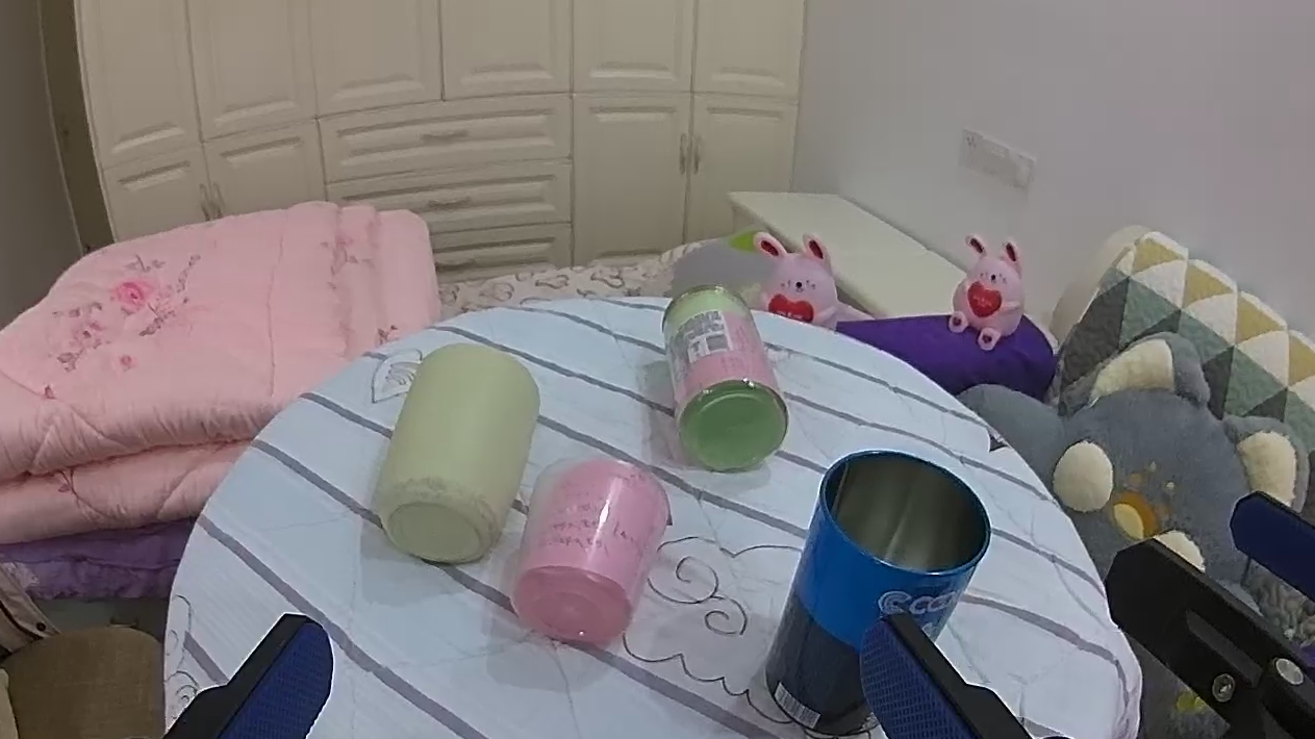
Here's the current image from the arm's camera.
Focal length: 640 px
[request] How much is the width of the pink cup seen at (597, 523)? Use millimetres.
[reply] About 58 millimetres.
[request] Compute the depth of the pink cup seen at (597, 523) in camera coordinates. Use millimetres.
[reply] Roughly 275 millimetres.
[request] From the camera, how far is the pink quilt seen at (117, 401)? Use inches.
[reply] The pink quilt seen at (117, 401) sits about 28.0 inches away.
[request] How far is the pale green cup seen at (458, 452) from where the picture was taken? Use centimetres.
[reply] I'd say 31.1 centimetres.
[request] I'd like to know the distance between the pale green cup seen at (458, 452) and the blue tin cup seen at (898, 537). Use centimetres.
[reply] Close to 20.6 centimetres.
